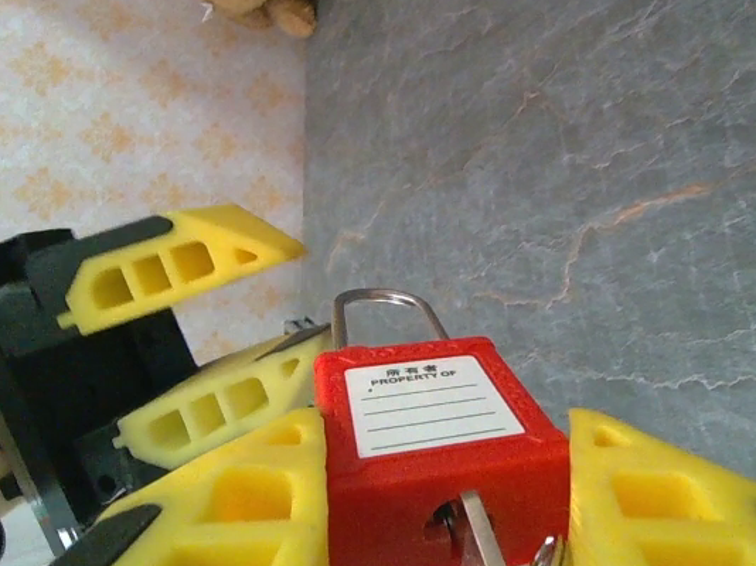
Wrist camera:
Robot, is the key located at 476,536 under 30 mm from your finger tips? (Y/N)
Y.
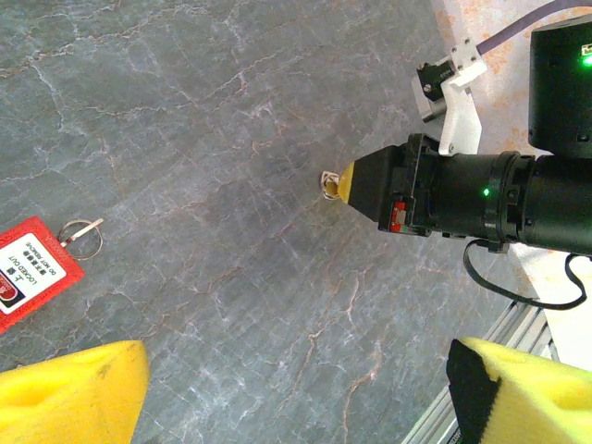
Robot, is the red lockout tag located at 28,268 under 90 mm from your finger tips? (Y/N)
N.
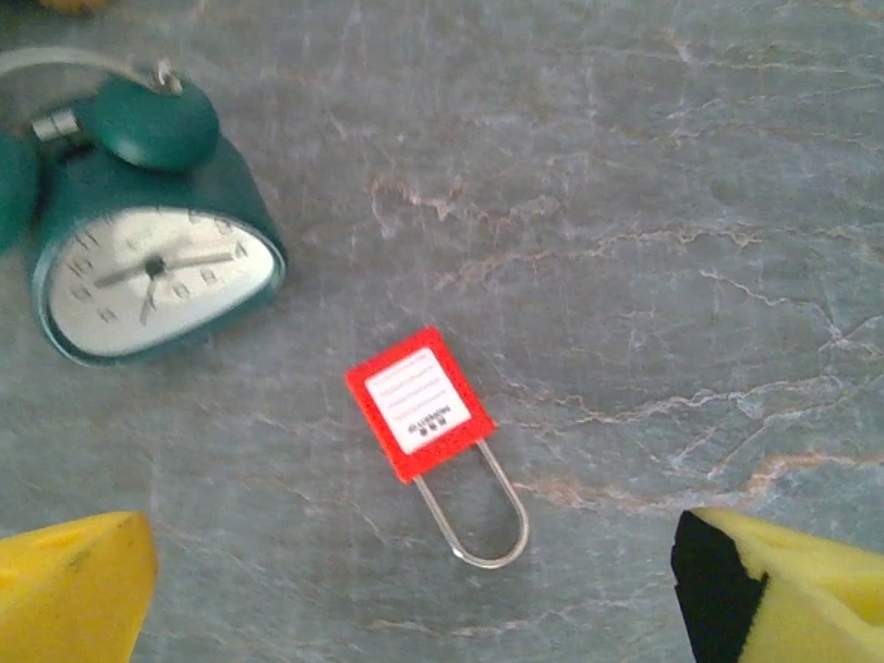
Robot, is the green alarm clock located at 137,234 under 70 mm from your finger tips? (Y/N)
N.
